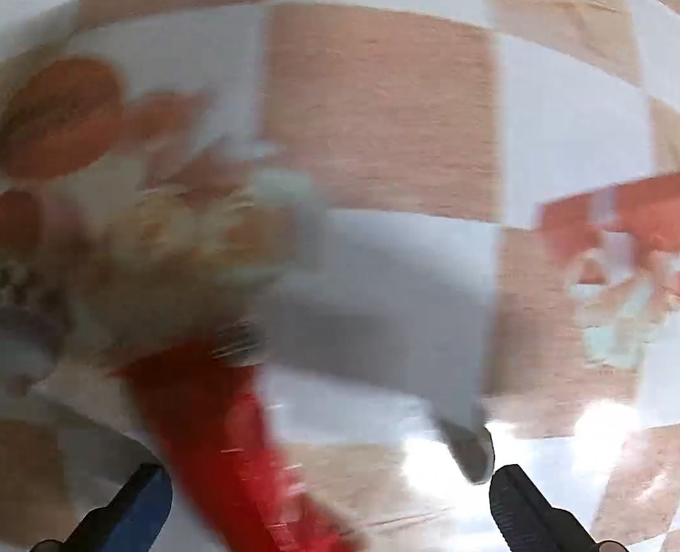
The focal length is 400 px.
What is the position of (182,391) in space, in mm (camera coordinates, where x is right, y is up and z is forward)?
(-36, -26, 84)

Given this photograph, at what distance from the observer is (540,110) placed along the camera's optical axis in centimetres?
8.7

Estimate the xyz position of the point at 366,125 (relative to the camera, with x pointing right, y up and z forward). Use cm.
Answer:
(0.6, 3.4, 8.5)

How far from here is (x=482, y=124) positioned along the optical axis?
8.6 centimetres

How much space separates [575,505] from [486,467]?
41mm

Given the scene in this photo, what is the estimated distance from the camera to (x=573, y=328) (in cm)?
9.0

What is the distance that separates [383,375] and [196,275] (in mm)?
47

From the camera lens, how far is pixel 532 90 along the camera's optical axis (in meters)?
0.09

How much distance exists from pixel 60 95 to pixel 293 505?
12.4 cm

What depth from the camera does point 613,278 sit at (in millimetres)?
90

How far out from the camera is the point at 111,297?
0.270ft

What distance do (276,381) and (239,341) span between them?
0.040 feet

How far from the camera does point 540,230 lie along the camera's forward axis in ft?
0.29

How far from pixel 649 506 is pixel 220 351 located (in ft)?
0.52

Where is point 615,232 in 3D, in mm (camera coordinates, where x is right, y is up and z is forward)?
(74, 16, 90)

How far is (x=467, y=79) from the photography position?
0.09 meters

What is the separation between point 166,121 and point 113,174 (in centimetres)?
1.7

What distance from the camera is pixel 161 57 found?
0.264ft
